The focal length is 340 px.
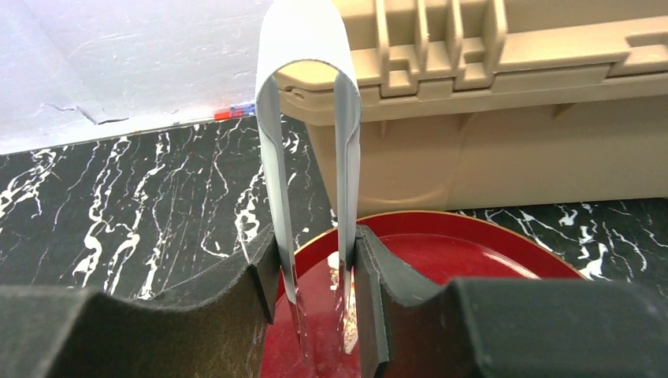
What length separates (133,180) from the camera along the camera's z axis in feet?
1.365

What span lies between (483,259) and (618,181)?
13.0 cm

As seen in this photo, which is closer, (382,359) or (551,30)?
(382,359)

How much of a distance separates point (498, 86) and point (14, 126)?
0.614 meters

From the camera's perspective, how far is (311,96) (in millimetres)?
187

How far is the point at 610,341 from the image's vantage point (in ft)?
0.100

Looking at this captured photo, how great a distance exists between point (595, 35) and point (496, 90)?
52 mm

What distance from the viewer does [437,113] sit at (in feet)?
0.638

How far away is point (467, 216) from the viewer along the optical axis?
0.328 m

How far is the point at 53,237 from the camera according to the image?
1.235ft

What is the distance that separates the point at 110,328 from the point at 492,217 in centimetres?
33.7

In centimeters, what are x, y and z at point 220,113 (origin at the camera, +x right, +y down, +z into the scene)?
(-16.0, -11.2, 47.9)

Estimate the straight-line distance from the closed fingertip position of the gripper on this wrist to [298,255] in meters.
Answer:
0.156

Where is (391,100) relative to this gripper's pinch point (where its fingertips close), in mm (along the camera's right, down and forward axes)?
(39, -69, 40)

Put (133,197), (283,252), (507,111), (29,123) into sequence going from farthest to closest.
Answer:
(29,123), (133,197), (507,111), (283,252)

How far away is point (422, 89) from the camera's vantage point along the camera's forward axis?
18.3 centimetres

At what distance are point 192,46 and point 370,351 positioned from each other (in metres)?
0.442

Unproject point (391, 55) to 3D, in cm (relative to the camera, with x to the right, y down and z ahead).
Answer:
(3.0, -7.3, 18.0)

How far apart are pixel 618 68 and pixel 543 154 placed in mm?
93

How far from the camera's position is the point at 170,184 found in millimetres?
405

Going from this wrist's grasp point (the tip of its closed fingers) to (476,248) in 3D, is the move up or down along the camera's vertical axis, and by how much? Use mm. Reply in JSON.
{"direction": "down", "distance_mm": 32}

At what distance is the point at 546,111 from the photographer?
0.723ft

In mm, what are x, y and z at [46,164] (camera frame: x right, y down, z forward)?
(-389, -38, 456)

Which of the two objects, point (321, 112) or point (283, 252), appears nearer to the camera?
point (283, 252)

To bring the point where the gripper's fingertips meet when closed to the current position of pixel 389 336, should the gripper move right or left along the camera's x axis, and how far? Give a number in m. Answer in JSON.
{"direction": "right", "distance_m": 0.017}

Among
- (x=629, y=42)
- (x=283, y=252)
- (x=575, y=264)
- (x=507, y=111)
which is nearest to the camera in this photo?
(x=283, y=252)
